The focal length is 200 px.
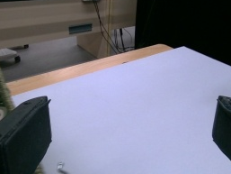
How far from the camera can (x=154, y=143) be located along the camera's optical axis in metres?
0.331

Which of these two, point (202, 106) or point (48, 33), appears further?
point (48, 33)

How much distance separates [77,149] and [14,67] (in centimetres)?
170.4

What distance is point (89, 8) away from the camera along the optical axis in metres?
1.579

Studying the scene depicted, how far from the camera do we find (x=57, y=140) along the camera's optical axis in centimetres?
32.3

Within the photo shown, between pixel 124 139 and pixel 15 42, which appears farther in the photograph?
pixel 15 42

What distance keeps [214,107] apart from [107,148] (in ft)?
0.855

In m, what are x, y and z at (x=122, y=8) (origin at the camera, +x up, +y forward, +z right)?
(0.690, 1.751, 0.062)

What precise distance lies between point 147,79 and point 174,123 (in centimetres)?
16.2

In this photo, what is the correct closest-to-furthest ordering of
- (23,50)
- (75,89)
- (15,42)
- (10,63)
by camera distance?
(75,89) → (15,42) → (10,63) → (23,50)

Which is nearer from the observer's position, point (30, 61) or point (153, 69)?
point (153, 69)

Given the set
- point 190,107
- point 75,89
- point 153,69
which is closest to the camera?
point 190,107

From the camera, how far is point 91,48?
2.054 metres

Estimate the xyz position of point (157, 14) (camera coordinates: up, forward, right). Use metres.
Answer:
(0.532, 1.469, 0.312)

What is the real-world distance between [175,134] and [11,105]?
0.898 feet

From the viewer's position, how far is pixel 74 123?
1.182 feet

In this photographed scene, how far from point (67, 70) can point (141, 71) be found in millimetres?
211

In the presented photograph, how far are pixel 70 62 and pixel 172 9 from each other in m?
1.028

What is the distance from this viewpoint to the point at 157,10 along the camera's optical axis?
56.96 inches

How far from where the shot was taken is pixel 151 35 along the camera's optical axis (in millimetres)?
1561

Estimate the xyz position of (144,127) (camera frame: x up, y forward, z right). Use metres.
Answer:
(-0.076, 0.363, 0.053)

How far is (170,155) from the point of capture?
0.313m

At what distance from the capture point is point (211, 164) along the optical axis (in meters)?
0.303
